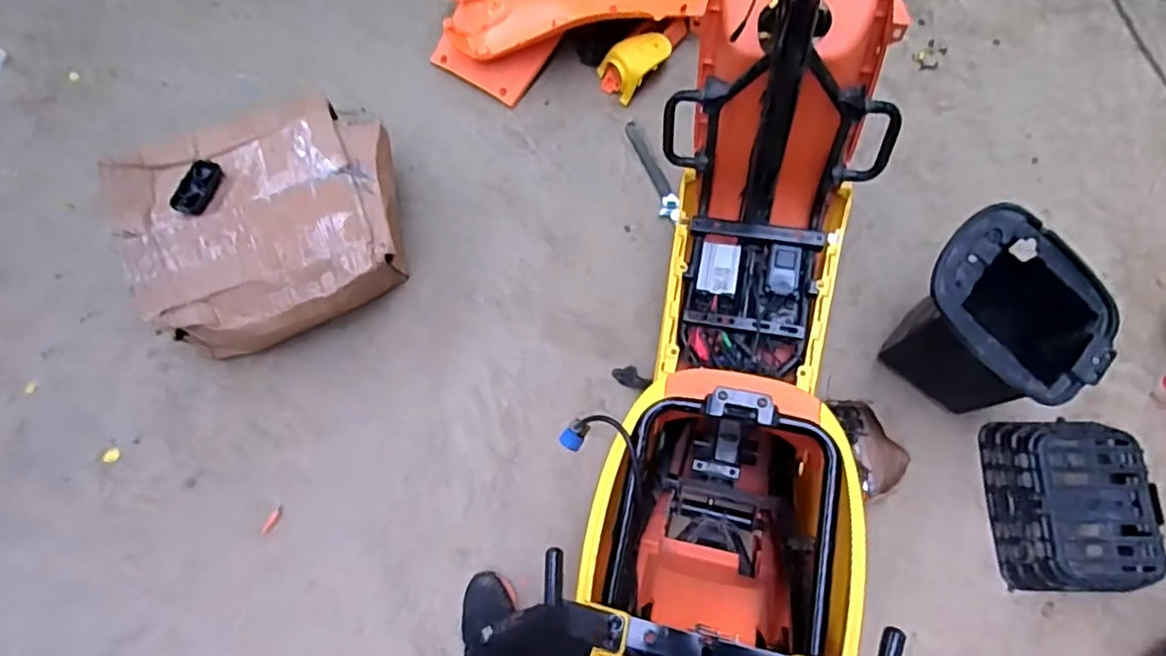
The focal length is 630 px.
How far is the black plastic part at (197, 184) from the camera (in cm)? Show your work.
Edges: (213, 162), (183, 214)
Actual size across the line of sight ≈ 10.9 cm
Size in the image = sqrt((213 - 183)^2 + (214 - 162)^2) = 60 px
Distance from the camera = focal length * actual size / size in the image = 630 * 10.9 / 60 = 114.5 cm
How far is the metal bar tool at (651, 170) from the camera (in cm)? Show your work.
Edges: (633, 121), (675, 222)
Actual size across the line of sight ≈ 24.5 cm
Size in the image = sqrt((675 - 633)^2 + (222 - 121)^2) = 109 px
Distance from the camera = focal length * actual size / size in the image = 630 * 24.5 / 109 = 141.6 cm
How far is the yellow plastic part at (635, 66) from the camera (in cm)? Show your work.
Edges: (658, 32), (607, 93)
Actual size across the line of sight ≈ 18.1 cm
Size in the image = sqrt((658 - 607)^2 + (93 - 32)^2) = 80 px
Distance from the camera = focal length * actual size / size in the image = 630 * 18.1 / 80 = 142.5 cm
